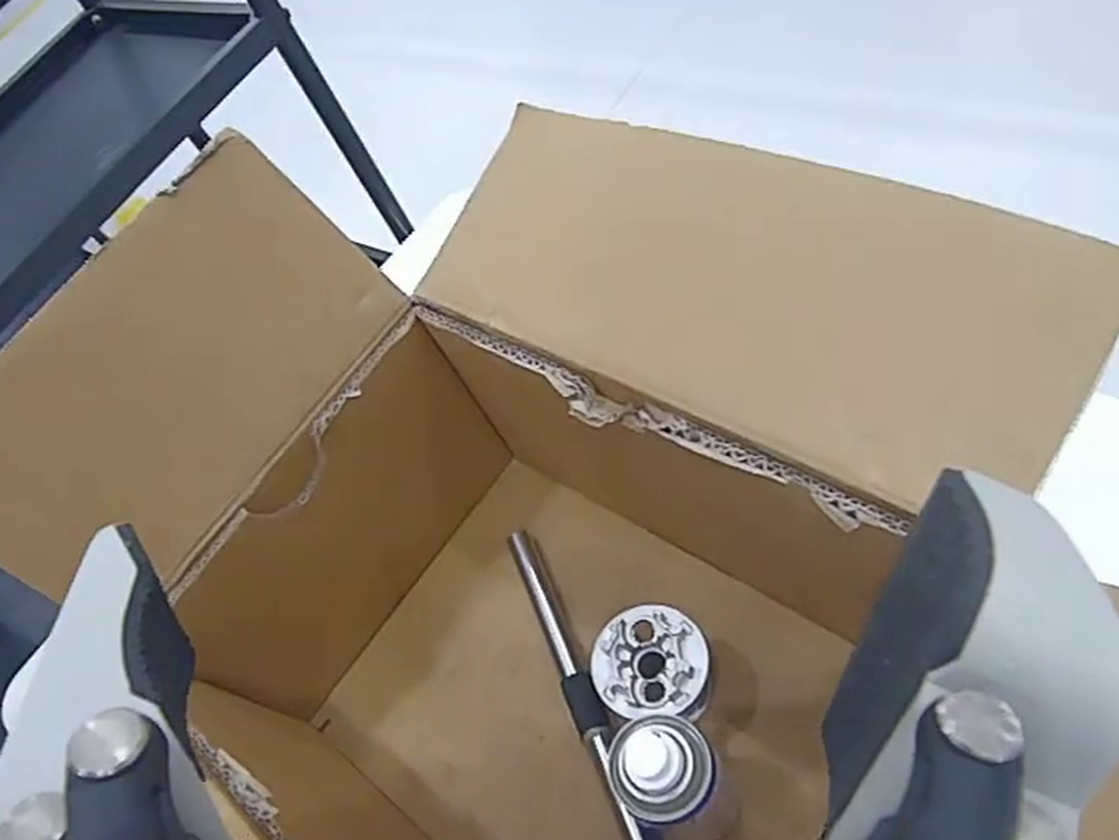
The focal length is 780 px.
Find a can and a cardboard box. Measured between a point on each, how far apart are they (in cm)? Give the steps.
Can: pixel (671, 786), depth ≈ 32.5 cm
Cardboard box: pixel (715, 368), depth ≈ 32.4 cm
Offset in the image plane ≈ 17.5 cm
Depth offset = 32.5 - 32.4 = 0.1 cm
Total distance = √(offset in the image plane² + depth offset²) = √(17.5² + 0.1²) = 17.5 cm
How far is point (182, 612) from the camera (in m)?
0.383
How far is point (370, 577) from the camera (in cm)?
47.2
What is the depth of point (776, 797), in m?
0.378
